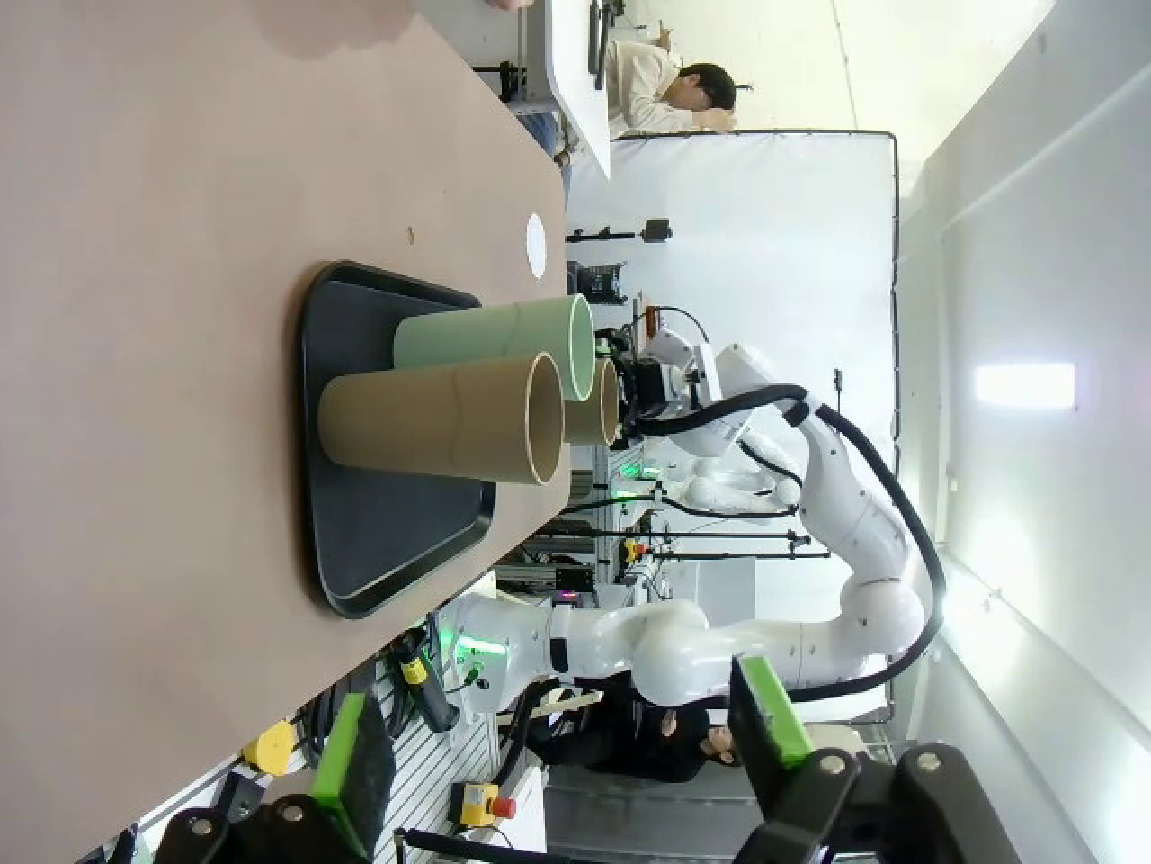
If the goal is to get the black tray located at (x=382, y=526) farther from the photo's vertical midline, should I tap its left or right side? Right.
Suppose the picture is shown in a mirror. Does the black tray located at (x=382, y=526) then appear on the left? No.
